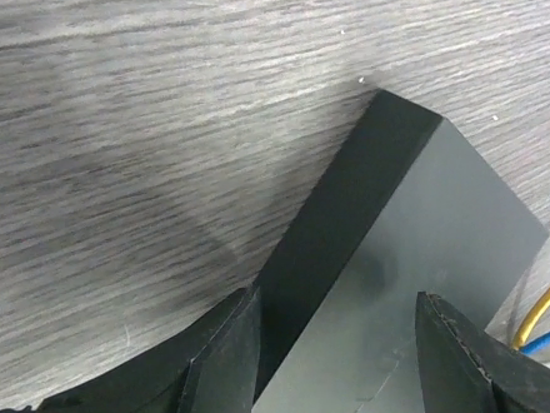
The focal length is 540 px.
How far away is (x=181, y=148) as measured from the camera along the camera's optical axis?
12.9 centimetres

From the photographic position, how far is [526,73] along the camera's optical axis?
0.613 ft

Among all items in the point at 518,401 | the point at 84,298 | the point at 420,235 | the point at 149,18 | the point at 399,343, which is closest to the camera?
the point at 518,401

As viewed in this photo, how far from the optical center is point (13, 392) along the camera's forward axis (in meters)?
0.14

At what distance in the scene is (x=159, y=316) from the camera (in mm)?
147

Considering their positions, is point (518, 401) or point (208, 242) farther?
point (208, 242)

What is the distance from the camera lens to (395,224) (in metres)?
0.15

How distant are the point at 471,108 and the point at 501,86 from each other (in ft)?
0.05

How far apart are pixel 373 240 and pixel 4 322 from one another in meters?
0.09

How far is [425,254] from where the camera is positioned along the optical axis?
0.531 ft

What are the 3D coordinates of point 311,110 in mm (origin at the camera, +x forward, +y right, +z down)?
(144, 10, -25)

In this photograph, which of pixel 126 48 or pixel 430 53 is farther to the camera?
pixel 430 53

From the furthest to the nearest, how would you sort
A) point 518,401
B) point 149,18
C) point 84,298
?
point 84,298 → point 149,18 → point 518,401

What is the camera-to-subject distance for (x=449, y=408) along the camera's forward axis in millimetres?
93

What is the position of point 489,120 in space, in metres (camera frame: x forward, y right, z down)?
(0.187, 0.077, -0.031)

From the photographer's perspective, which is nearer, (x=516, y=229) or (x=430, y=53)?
(x=430, y=53)

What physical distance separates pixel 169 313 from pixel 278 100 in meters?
0.06

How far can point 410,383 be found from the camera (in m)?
0.19

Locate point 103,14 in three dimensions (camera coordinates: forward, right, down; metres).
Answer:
(0.108, -0.032, -0.036)

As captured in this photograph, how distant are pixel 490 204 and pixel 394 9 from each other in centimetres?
7.0

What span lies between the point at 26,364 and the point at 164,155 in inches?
2.33

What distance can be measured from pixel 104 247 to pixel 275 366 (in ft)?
0.18

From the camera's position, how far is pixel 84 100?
11.3 centimetres
